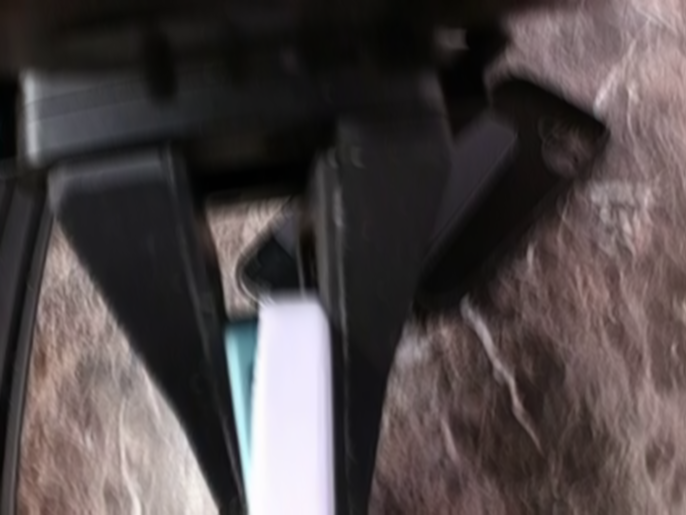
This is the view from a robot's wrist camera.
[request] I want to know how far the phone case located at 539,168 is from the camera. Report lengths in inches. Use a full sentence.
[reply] From where the picture was taken, the phone case located at 539,168 is about 10.5 inches away.
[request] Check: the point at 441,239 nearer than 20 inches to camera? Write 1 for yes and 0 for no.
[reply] 1
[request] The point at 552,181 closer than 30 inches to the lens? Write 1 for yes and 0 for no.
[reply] 1
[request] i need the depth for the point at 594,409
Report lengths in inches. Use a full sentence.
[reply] Seen from the camera, the point at 594,409 lies at a depth of 8.3 inches.
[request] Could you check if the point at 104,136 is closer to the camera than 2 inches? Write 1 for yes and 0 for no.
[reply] 0
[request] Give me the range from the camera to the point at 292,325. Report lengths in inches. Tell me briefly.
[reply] The depth of the point at 292,325 is 3.3 inches.
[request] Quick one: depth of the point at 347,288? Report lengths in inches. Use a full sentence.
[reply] The distance from the camera to the point at 347,288 is 3.6 inches.
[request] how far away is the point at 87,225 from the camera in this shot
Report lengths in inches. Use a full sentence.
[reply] Looking through the camera, the point at 87,225 is about 3.1 inches away.
